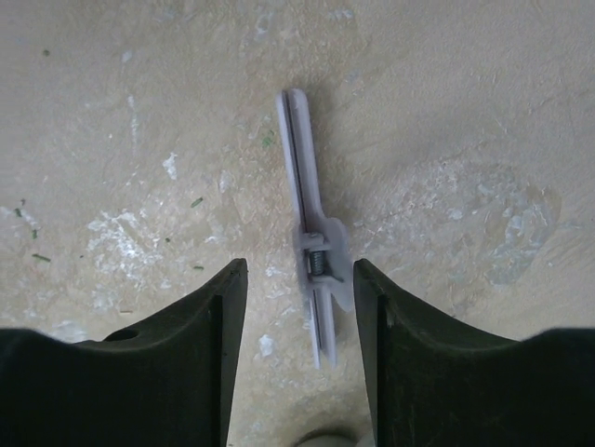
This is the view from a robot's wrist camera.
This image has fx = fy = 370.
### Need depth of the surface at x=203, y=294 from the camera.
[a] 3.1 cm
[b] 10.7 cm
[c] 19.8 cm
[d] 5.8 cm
b

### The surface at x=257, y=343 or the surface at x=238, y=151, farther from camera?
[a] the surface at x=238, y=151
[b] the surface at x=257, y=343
b

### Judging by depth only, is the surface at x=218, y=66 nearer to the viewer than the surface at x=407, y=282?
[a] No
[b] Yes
b

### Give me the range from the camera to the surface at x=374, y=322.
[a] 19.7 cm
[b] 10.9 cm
b

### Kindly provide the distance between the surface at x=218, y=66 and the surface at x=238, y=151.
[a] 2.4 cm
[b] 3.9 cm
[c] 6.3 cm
b

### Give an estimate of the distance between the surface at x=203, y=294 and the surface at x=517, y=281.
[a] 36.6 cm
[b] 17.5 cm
b

